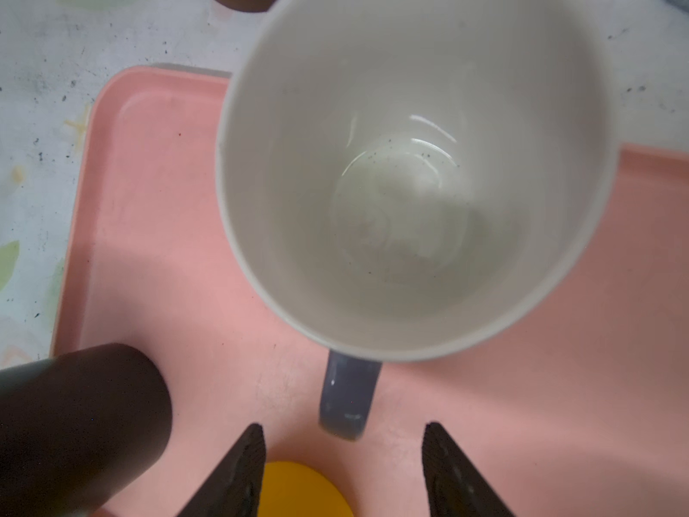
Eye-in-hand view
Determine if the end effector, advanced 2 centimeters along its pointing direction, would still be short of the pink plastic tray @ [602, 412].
Yes
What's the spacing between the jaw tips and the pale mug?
11.6 centimeters
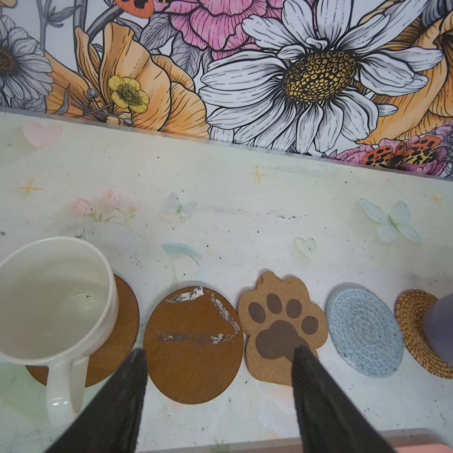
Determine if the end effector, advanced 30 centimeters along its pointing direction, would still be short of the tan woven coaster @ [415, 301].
No
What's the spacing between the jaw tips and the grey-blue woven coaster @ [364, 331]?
30.7 centimeters
